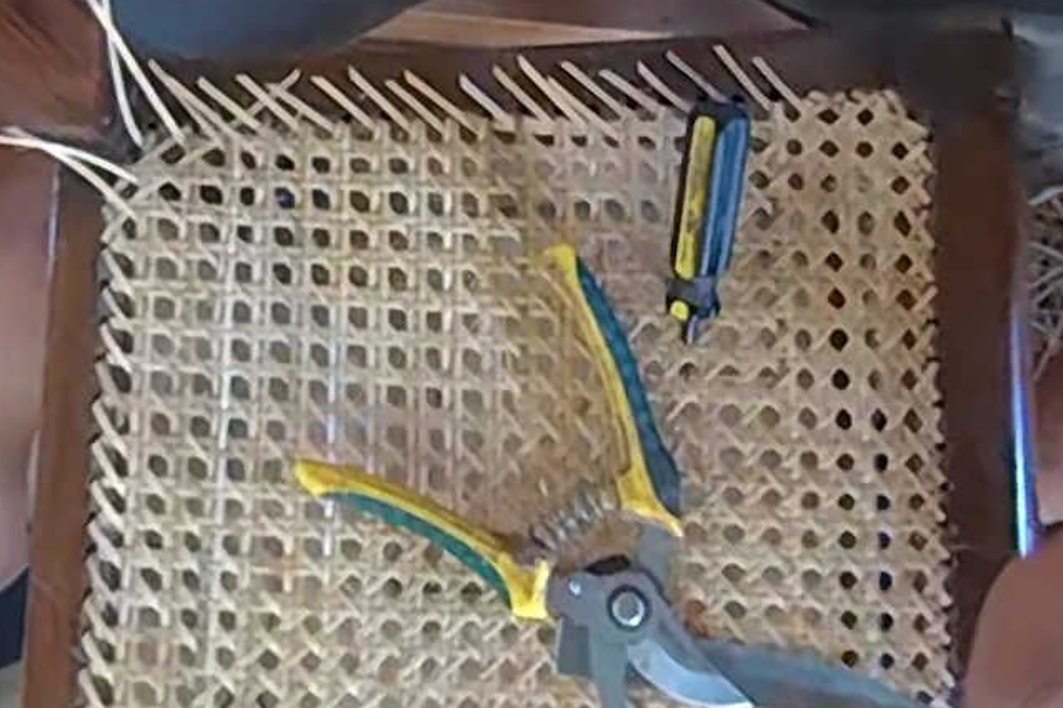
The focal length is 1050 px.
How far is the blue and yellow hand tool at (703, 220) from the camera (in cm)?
39.6
